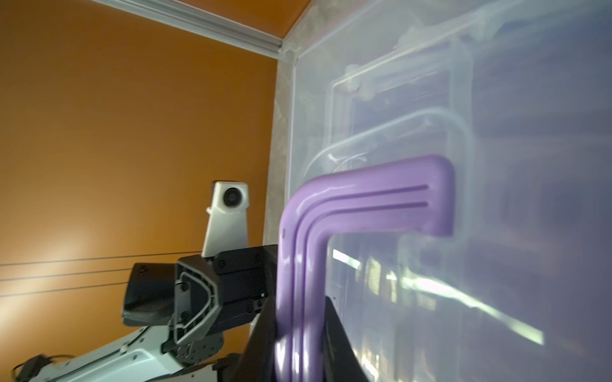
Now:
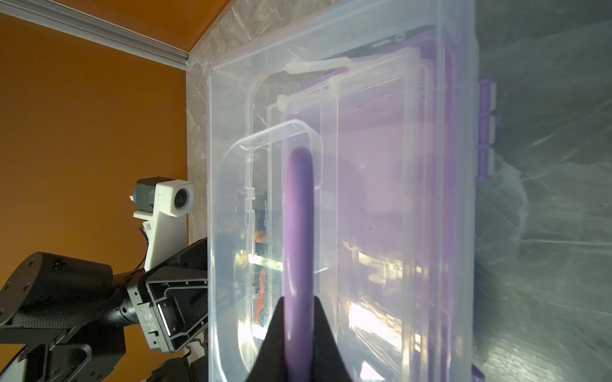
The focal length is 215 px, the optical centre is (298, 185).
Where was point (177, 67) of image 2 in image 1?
[270, 56]
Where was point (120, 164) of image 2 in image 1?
[214, 152]
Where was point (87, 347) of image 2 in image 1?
moved
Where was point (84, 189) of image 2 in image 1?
[185, 173]
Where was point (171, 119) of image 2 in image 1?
[260, 110]
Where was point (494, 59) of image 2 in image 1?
out of view
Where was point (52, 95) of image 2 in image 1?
[168, 88]
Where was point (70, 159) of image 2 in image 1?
[177, 146]
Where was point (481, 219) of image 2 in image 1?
out of view
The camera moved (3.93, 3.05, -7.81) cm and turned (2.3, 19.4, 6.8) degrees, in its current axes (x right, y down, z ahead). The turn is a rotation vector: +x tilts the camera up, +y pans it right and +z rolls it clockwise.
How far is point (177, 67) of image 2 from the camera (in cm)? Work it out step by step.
In image 1: (270, 56)
Lens distortion: small, but non-square pixels can throw off triangulation
Depth ≈ 69.2 cm
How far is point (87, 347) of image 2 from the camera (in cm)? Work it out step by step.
In image 1: it moved, so can't triangulate
Depth ≈ 22.1 cm
